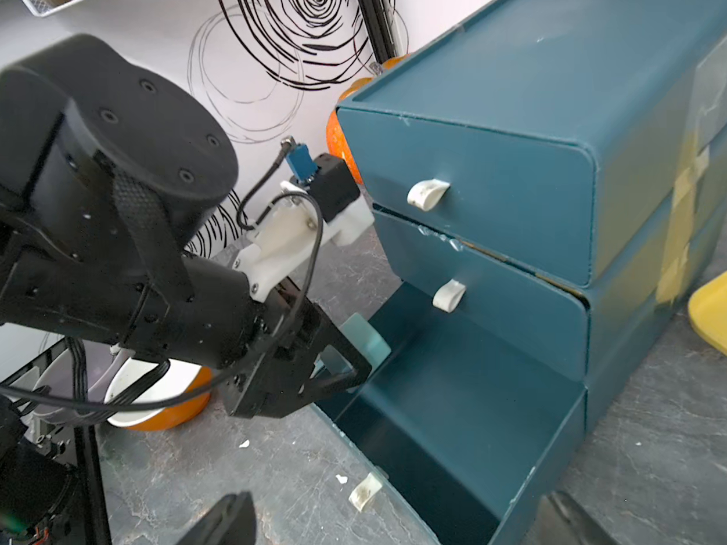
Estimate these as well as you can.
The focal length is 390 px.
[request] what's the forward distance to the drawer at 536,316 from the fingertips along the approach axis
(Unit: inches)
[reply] approximately 5.3 in
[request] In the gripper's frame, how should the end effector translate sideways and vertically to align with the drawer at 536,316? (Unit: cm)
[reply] 8.1 cm right; 2.7 cm down
